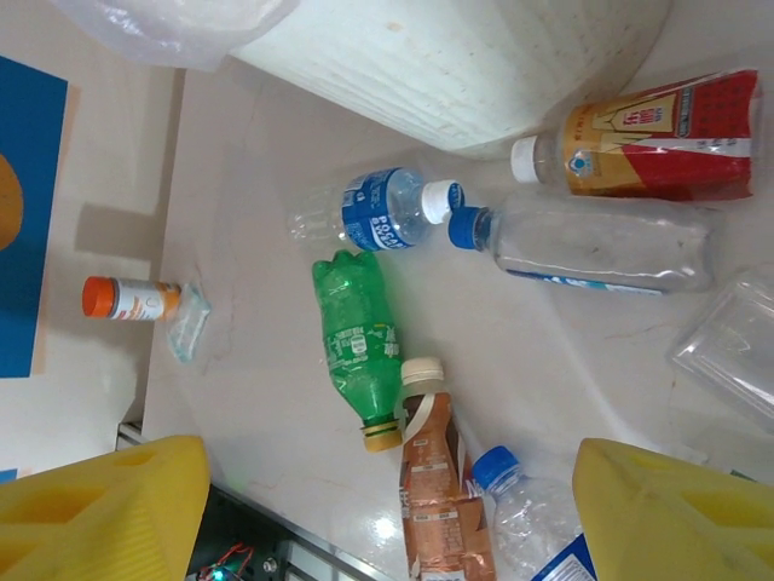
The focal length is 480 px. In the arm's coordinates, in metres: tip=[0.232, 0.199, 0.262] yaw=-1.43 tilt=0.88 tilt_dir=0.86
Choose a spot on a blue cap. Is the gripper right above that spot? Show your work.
Blue cap: at (498, 460)
Going straight down, the gripper lands at: (645, 395)
Error right in the image ≈ -0.085 m
Error up in the image ≈ -0.044 m
Image right, in the arm's axes = (cos(yaw), sin(yaw)) = (cos(-1.43), sin(-1.43)) = (0.140, -0.990)
Image up, in the arm's axes = (-sin(yaw), cos(yaw)) = (0.990, 0.140)
Move = error right * image right + error up * image up = -0.085 * (0.140, -0.990) + (-0.044) * (0.990, 0.140) = (-0.055, 0.078) m
Target = tip + move = (0.232, 0.199) + (-0.055, 0.078) = (0.177, 0.277) m
Distance to move = sqrt((-0.055)^2 + 0.078^2) = 0.095 m
Lined up (within 0.02 m)? 0.095 >= 0.02, so no
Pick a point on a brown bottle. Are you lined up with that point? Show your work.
Brown bottle: at (442, 505)
Going straight down, the gripper lands at: (645, 395)
Error right in the image ≈ -0.115 m
Error up in the image ≈ -0.072 m
Image right, in the arm's axes = (cos(yaw), sin(yaw)) = (cos(-1.43), sin(-1.43)) = (0.140, -0.990)
Image up, in the arm's axes = (-sin(yaw), cos(yaw)) = (0.990, 0.140)
Move = error right * image right + error up * image up = -0.115 * (0.140, -0.990) + (-0.072) * (0.990, 0.140) = (-0.087, 0.104) m
Target = tip + move = (0.232, 0.199) + (-0.087, 0.104) = (0.145, 0.303) m
Distance to move = sqrt((-0.087)^2 + 0.104^2) = 0.136 m
Lined up (within 0.02 m)? 0.136 >= 0.02, so no
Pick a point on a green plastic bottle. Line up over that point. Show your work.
Green plastic bottle: at (358, 326)
Going straight down, the gripper lands at: (645, 395)
Error right in the image ≈ -0.187 m
Error up in the image ≈ 0.048 m
Image right, in the arm's axes = (cos(yaw), sin(yaw)) = (cos(-1.43), sin(-1.43)) = (0.140, -0.990)
Image up, in the arm's axes = (-sin(yaw), cos(yaw)) = (0.990, 0.140)
Move = error right * image right + error up * image up = -0.187 * (0.140, -0.990) + 0.048 * (0.990, 0.140) = (0.021, 0.192) m
Target = tip + move = (0.232, 0.199) + (0.021, 0.192) = (0.253, 0.391) m
Distance to move = sqrt(0.021^2 + 0.192^2) = 0.193 m
Lined up to begin with (within 0.02 m)? 0.193 >= 0.02, so no
